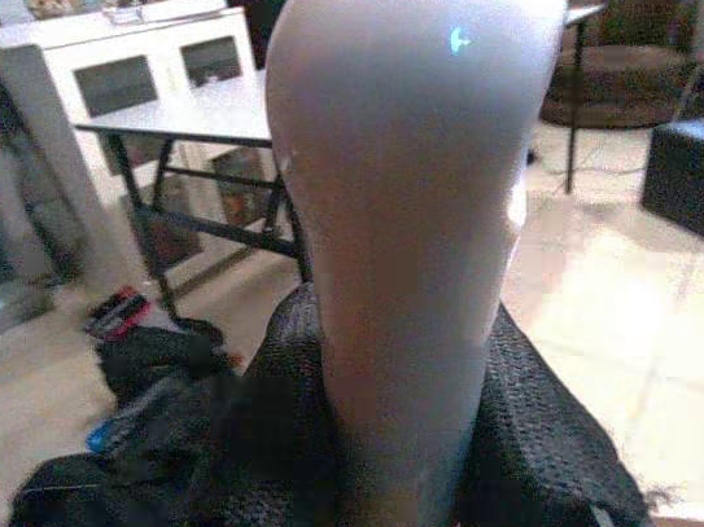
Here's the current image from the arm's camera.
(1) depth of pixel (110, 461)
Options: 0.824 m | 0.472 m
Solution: 0.824 m
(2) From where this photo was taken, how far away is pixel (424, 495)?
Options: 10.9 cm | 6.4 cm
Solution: 6.4 cm
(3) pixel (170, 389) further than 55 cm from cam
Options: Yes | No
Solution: Yes
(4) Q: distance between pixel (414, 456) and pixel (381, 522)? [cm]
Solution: 1.4 cm
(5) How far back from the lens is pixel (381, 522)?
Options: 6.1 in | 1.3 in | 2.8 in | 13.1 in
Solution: 2.8 in
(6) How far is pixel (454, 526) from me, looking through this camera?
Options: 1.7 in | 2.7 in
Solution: 2.7 in
